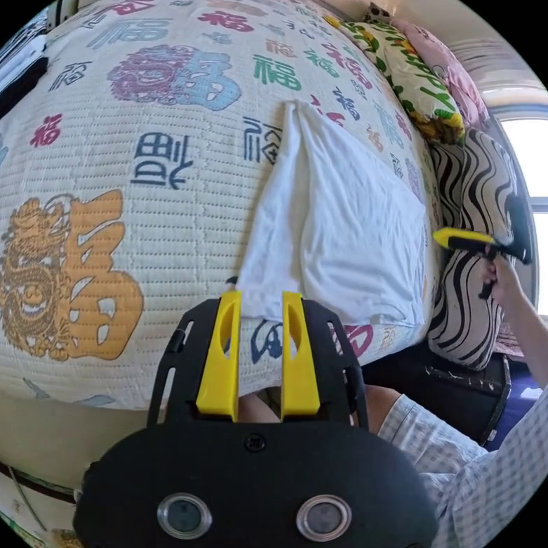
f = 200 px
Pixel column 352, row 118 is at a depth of 33.0 cm.
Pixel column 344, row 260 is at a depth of 27.4 cm.
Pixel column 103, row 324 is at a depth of 13.8 cm.
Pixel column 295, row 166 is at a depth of 24.2 cm.
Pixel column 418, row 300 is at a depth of 45.4 cm.
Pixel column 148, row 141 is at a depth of 15.7 cm.
